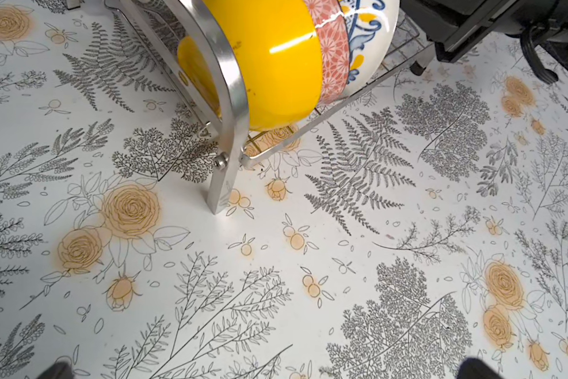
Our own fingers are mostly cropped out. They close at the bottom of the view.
The sideways and vertical offset from the gripper's axis to the yellow bowl at (257, 7) is 0.2 centimeters left and 5.8 centimeters up.
The along-axis distance from the fingertips to the yellow bowl at (257, 7) works out to 18.0 centimeters.
